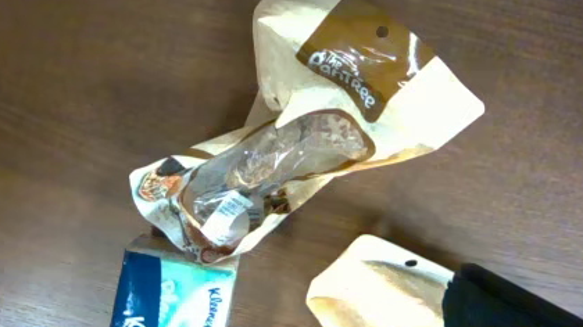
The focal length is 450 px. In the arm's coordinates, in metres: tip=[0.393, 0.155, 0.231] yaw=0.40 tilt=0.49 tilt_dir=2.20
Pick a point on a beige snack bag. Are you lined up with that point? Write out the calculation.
Beige snack bag: pixel (369, 101)
Where the gripper would land: (261, 192)
Error right in the image ≈ 0.070 m
Error up in the image ≈ 0.060 m
Image right, in the arm's axes = (cos(yaw), sin(yaw)) = (cos(0.40), sin(0.40)) = (0.921, 0.389)
Image up, in the arm's axes = (-sin(yaw), cos(yaw)) = (-0.389, 0.921)
Move = error right · image right + error up · image up = 0.070 · (0.921, 0.389) + 0.060 · (-0.389, 0.921) = (0.041, 0.082) m
Target = tip + move = (0.393, 0.155) + (0.041, 0.082) = (0.434, 0.237) m
Distance to move = √(0.041² + 0.082²) = 0.092 m
Lined up (within 0.02 m)? 0.092 ≥ 0.02, so no
